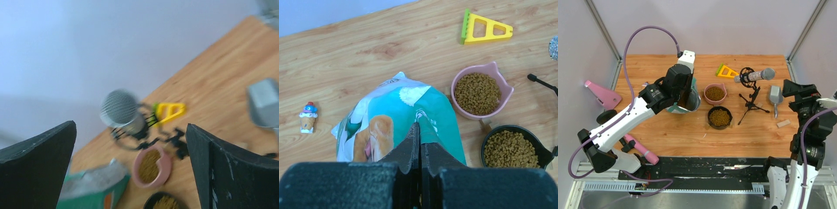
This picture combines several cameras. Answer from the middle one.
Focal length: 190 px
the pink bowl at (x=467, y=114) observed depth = 16 in.
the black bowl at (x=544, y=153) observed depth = 14 in.
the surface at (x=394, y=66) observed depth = 21 in.
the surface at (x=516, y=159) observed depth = 15 in.
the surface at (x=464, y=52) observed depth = 20 in.
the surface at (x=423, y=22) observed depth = 22 in.
